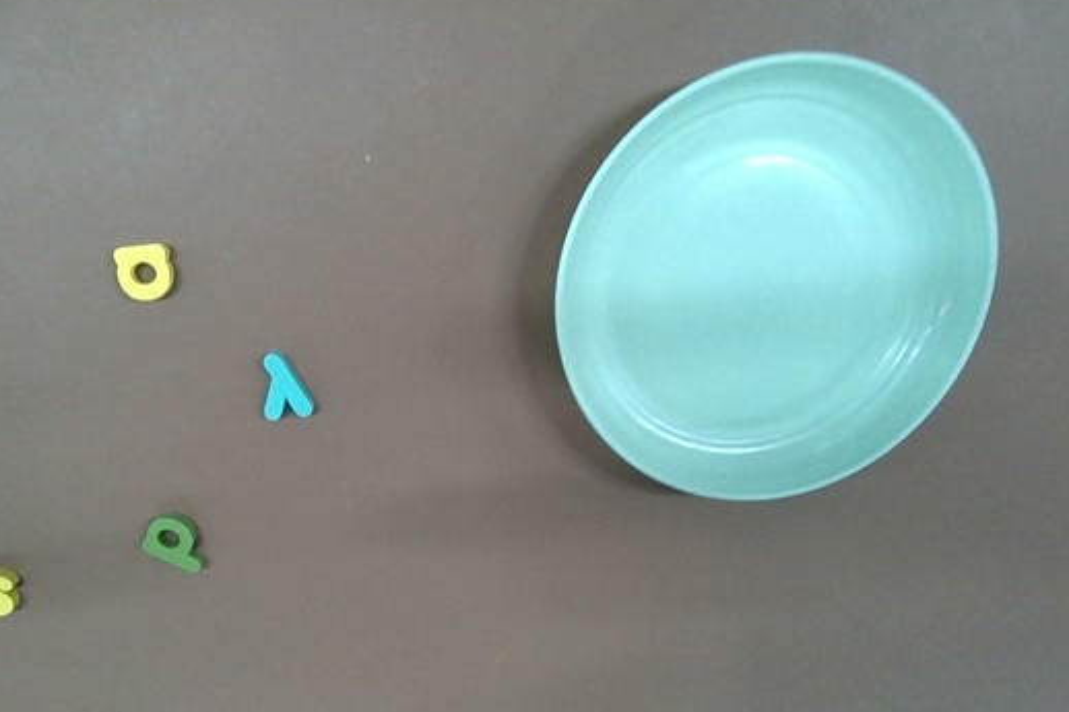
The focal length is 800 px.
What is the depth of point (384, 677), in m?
0.449
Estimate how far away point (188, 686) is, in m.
0.449
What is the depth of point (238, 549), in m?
0.422
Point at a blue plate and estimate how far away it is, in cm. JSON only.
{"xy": [776, 267], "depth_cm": 37.3}
